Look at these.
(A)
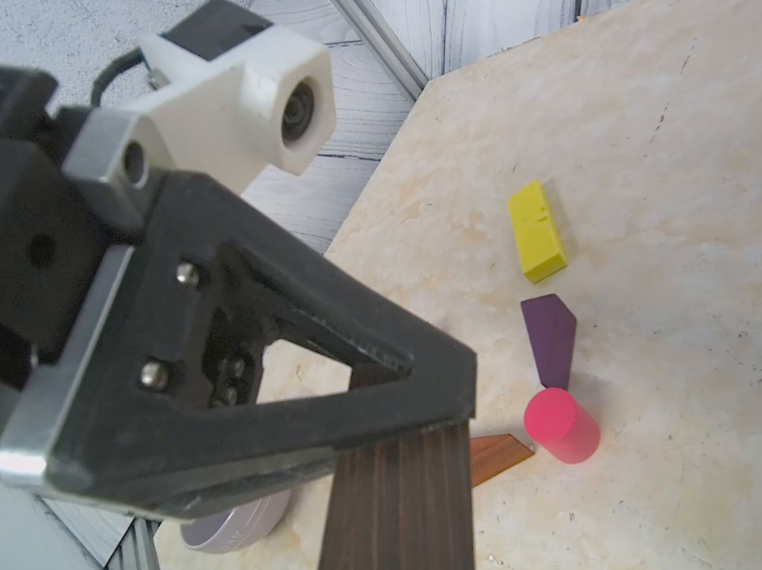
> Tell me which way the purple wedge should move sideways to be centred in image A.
Left.
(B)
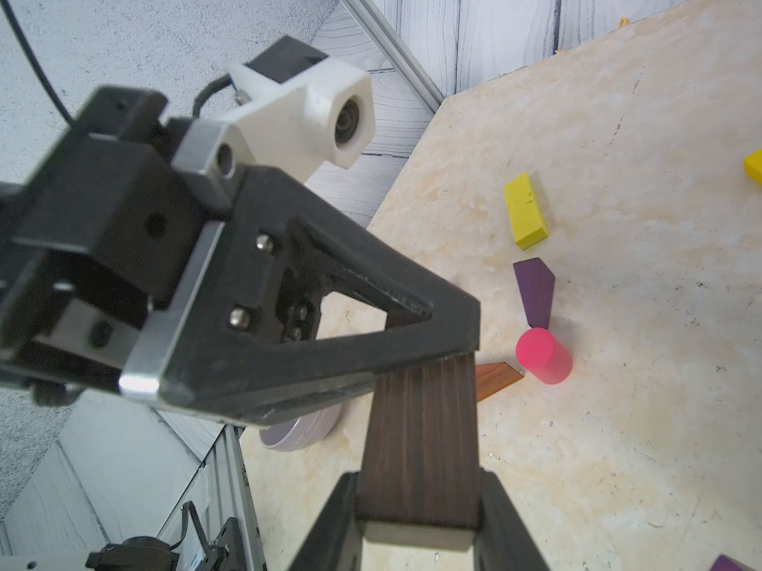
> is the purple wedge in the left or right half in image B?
Right.
